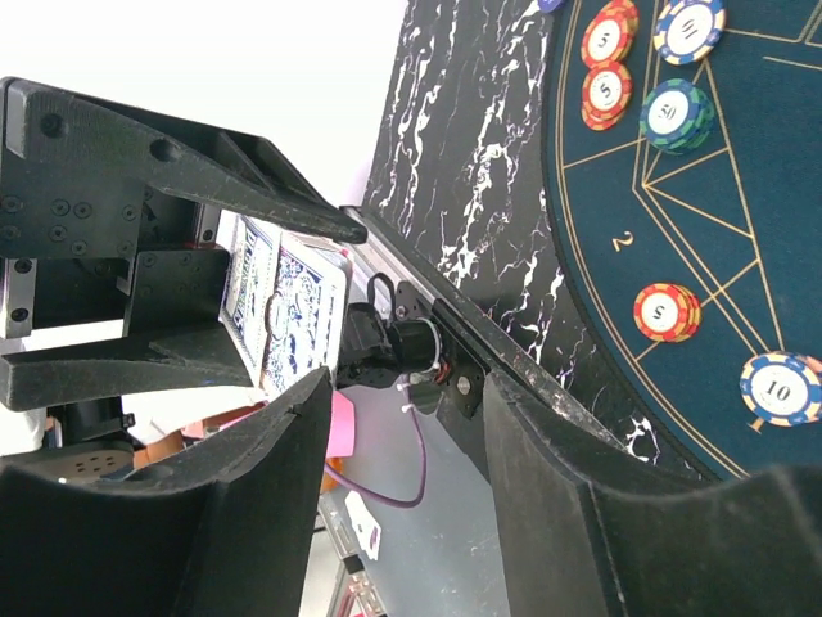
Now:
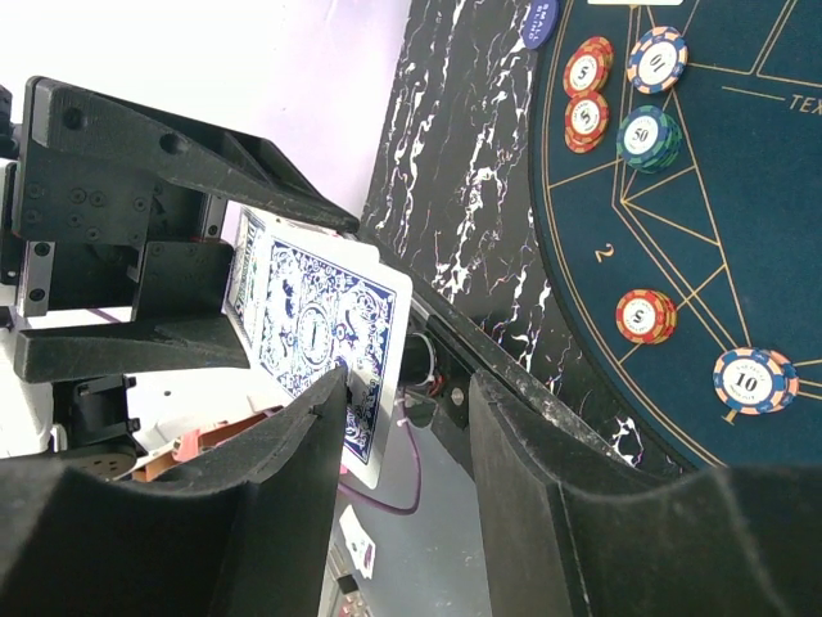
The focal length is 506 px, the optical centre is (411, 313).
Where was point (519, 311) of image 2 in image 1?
[529, 300]
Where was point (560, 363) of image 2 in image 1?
[572, 356]
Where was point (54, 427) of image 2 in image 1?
[49, 422]
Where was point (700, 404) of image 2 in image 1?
[724, 409]
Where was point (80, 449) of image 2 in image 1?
[76, 445]
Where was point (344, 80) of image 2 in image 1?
[345, 47]
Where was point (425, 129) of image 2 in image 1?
[431, 101]
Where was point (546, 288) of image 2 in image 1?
[558, 276]
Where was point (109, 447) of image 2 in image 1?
[104, 444]
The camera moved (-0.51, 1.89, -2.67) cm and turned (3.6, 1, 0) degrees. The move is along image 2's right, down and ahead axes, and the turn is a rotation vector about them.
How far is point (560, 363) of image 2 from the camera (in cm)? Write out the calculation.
Match in image 1: (572, 356)
Lens distortion: small
With the camera's turn undone = (572, 356) rotated by (-3.6, -1, 0) degrees = (563, 388)
Disparity in y = 388 − 363 = 25 px
Pixels from centre = 388 − 313 = 75 px
Depth = (focal length × move down − pixels from centre × move ahead) / disparity = (506 × 1.89 − 75 × (-2.67)) / 25 = (956.34 − (-200.25)) / 25 = 1156.59 / 25 = 46.3 cm
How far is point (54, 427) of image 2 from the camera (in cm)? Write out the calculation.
Match in image 1: (49, 422)
Lens distortion: small
With the camera's turn undone = (49, 422) rotated by (-3.6, -1, 0) degrees = (30, 457)
Disparity in y = 457 − 427 = 30 px
Pixels from centre = 457 − 313 = 144 px
Depth = (focal length × move down − pixels from centre × move ahead) / disparity = (506 × 1.89 − 144 × (-2.67)) / 30 = (956.34 − (-384.48)) / 30 = 1340.82 / 30 = 44.7 cm
